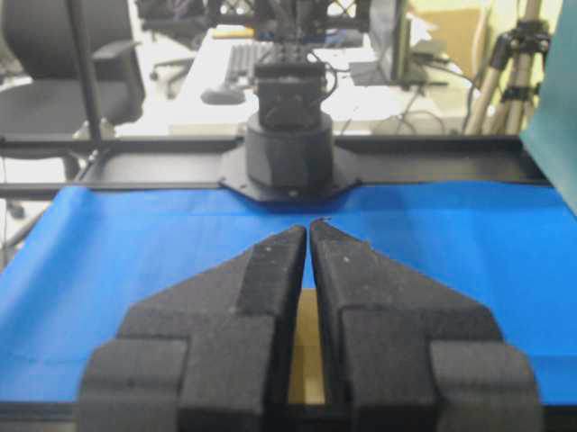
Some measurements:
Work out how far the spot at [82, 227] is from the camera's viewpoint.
0.604 meters
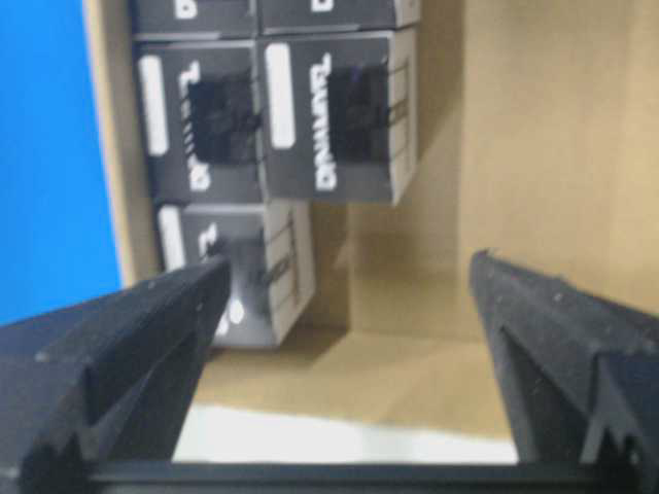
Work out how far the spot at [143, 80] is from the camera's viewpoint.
0.249 meters
